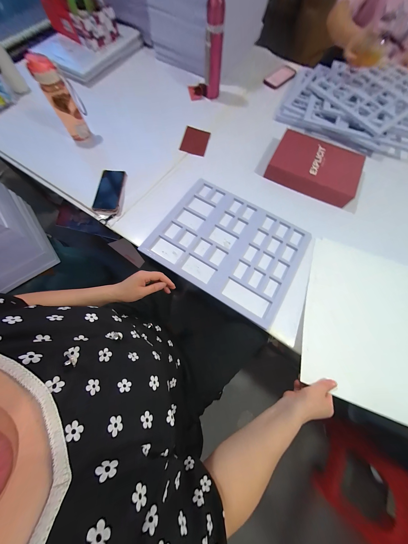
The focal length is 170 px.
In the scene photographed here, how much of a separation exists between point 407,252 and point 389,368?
367 mm

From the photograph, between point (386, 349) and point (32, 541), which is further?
point (386, 349)

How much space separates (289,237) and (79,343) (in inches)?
23.19

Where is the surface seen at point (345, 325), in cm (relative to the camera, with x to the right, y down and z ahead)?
(49.2, 18.7, 60.0)

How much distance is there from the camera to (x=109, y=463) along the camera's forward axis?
0.479 ft

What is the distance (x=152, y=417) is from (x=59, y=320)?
17.0cm

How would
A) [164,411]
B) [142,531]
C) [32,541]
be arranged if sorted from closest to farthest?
[32,541] < [142,531] < [164,411]

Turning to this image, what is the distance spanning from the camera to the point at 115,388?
0.669 ft

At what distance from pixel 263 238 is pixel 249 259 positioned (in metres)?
0.094

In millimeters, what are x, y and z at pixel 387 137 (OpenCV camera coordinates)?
(744, -544, 700)

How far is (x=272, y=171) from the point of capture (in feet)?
2.009

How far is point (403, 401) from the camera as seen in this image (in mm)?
453

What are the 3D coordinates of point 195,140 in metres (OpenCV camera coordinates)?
(-0.036, -0.542, 0.714)

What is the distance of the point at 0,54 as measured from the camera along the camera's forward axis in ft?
2.121

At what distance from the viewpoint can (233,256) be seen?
1.724ft

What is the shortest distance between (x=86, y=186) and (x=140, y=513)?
1454 mm

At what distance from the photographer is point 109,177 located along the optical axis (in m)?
0.609

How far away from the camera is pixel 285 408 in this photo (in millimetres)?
348

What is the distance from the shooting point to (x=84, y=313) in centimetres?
25.6

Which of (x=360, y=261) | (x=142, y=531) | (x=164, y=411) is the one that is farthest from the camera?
(x=360, y=261)

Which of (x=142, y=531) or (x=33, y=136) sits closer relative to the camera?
(x=142, y=531)

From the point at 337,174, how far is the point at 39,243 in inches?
42.74

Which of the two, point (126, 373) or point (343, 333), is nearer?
point (126, 373)
